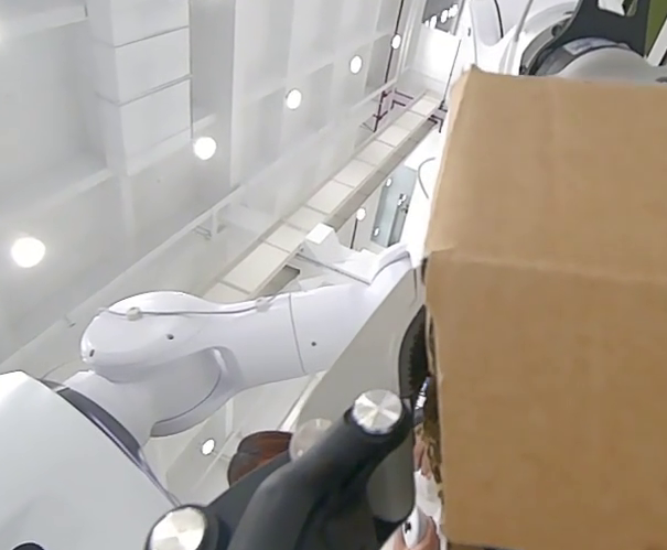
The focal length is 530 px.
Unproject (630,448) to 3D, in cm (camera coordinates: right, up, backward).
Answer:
(3.5, -2.1, -5.8)

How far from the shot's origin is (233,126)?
527.8cm

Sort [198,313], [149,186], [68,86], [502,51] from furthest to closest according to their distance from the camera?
[149,186], [68,86], [198,313], [502,51]

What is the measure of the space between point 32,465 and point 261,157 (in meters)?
5.649

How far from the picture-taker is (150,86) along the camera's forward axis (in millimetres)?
4637

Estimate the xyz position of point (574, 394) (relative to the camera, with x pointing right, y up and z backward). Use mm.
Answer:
(30, -15, -62)

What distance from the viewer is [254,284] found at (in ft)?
18.979

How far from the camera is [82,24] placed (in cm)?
431.9

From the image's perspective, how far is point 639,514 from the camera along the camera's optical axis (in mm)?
56

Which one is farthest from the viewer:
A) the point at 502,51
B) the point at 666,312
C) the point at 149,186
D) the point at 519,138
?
the point at 149,186

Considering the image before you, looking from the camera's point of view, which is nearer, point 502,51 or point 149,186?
point 502,51

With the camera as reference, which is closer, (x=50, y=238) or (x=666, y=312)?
(x=666, y=312)

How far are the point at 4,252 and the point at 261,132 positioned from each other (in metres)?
2.451

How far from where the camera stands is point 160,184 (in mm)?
5088

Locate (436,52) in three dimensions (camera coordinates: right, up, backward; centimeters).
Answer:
(127.2, 290.3, -666.3)

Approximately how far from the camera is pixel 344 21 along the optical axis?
5.987m

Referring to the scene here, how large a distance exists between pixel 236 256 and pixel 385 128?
264.1 centimetres

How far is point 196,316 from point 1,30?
4345 millimetres

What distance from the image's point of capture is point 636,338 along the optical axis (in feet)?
0.201

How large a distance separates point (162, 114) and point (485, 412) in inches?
202.89

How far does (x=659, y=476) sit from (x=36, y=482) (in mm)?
424

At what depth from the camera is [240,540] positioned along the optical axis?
7.4 centimetres

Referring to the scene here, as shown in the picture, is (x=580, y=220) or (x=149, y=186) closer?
(x=580, y=220)
